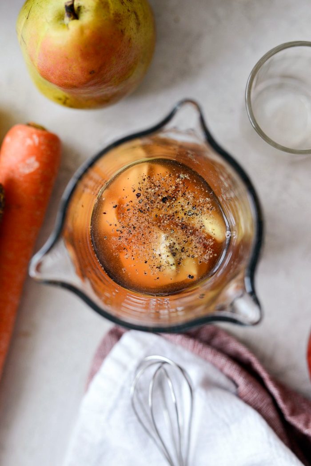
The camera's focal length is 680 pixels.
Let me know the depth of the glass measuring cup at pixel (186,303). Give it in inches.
About 11 in.

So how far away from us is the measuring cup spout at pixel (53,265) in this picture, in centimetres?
About 29 cm.

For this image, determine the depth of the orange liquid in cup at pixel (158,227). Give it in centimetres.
About 28 cm.

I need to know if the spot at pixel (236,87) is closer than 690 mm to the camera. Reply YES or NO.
YES.

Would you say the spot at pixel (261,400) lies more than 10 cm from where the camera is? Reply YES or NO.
YES.

